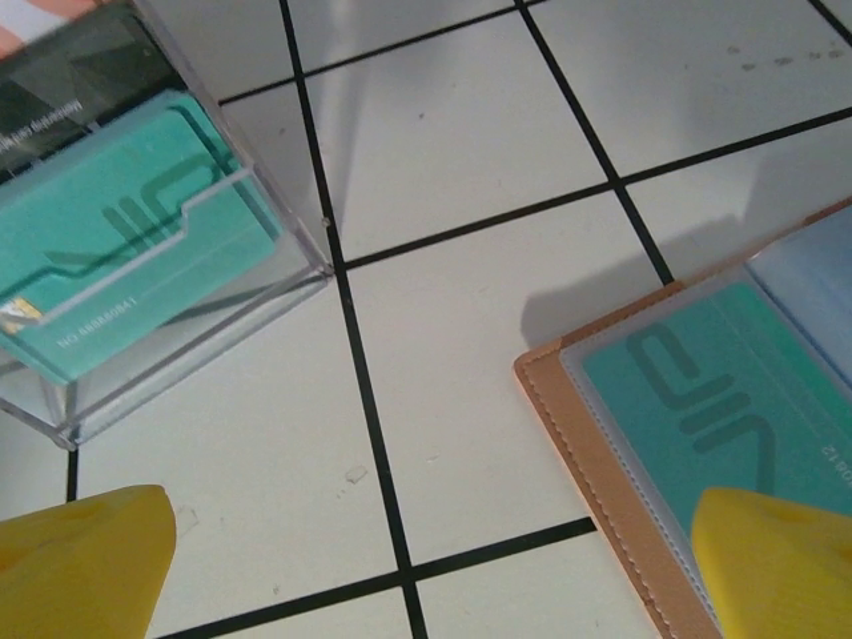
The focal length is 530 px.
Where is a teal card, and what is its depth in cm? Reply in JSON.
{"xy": [720, 398], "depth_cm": 14.0}
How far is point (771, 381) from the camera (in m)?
0.139
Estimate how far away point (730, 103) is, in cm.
18.6
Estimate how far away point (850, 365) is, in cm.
13.6
